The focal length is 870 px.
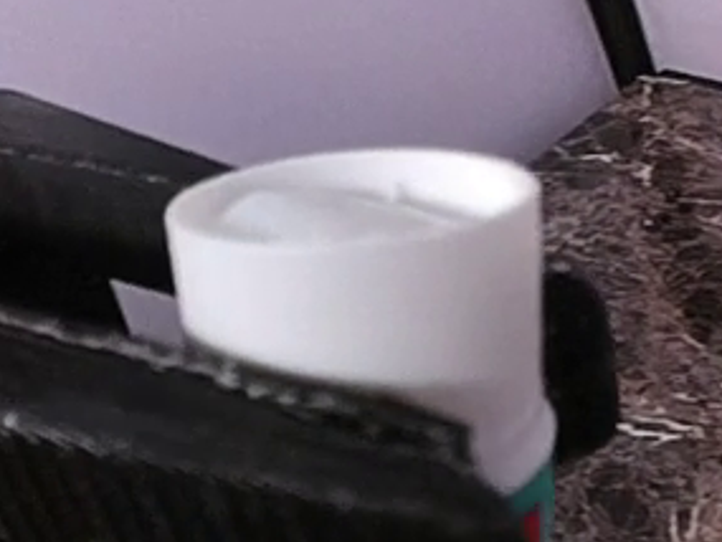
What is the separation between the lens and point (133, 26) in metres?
0.542

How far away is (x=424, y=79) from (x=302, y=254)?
64.1 centimetres

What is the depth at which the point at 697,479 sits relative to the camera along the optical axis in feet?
1.302

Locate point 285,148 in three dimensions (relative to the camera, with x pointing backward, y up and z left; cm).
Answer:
(-62.2, 8.9, 5.5)

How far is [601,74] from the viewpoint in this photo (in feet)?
2.487

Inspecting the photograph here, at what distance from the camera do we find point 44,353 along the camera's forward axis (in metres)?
0.046

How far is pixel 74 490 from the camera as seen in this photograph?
0.041 meters

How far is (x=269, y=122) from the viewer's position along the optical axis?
61.0cm

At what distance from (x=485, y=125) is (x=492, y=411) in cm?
67.6

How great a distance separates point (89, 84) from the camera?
1.767 feet

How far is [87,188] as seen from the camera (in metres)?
0.076

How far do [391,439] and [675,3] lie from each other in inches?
28.33

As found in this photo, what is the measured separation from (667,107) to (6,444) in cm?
68.5

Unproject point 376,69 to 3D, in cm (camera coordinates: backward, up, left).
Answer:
(-64.2, 15.1, -1.0)

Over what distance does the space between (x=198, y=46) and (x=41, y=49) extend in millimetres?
106

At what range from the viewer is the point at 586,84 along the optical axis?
750 millimetres

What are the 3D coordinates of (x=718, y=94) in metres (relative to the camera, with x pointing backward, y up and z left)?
(-0.643, 0.146, -0.280)
